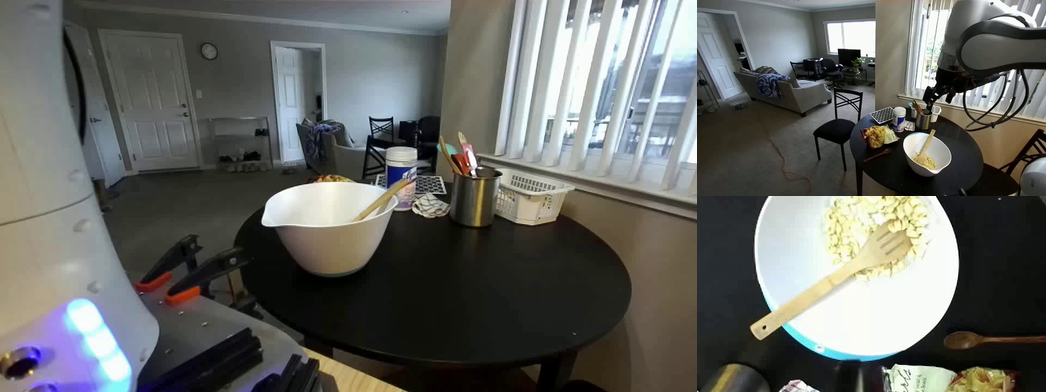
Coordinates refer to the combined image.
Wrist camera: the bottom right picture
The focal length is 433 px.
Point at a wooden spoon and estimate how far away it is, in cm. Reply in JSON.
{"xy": [1011, 341], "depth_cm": 80.1}
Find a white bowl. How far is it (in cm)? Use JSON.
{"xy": [785, 230], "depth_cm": 63.1}
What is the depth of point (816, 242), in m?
0.708
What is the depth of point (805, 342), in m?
0.683
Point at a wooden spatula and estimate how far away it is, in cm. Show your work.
Pixel: (816, 292)
Edge pixels: (754, 335), (906, 231)
Size in the image = √((906 − 754)² + (335 − 231)²) = 184 px
Physical size ≈ 28.4 cm
Distance from the camera = focal length × physical size / size in the image = 433 × 28.4 / 184 = 66.8 cm
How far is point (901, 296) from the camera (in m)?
0.723
